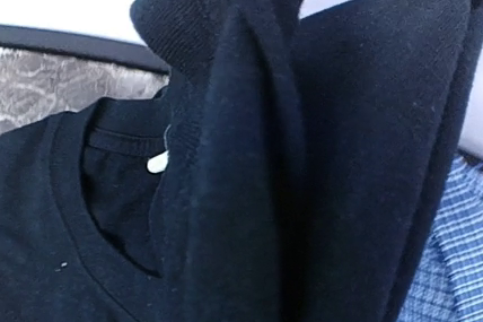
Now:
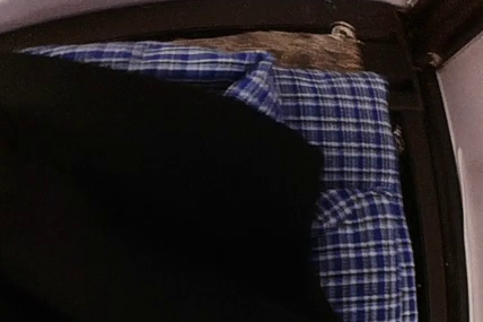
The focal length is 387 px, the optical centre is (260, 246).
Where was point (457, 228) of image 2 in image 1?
out of view
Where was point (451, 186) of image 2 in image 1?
out of view
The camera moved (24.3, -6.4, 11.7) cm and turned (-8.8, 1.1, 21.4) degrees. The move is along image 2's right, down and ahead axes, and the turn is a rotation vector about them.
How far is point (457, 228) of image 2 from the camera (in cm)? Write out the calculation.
Same point in image 1: out of view, so can't triangulate
Depth ≈ 20.3 cm
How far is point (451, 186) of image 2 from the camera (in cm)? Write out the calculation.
Same point in image 1: out of view, so can't triangulate
Depth ≈ 20.3 cm
